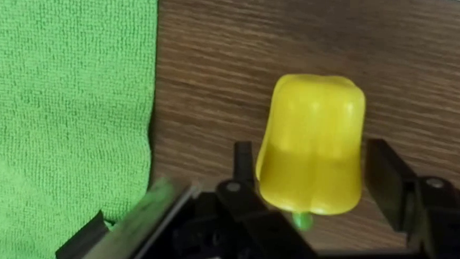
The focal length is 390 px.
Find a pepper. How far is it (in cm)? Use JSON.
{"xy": [314, 127], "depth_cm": 15.9}
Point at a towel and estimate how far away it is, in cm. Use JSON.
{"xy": [58, 64], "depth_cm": 21.3}
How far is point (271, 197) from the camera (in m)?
0.160
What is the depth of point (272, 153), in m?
0.163
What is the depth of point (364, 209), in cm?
21.1
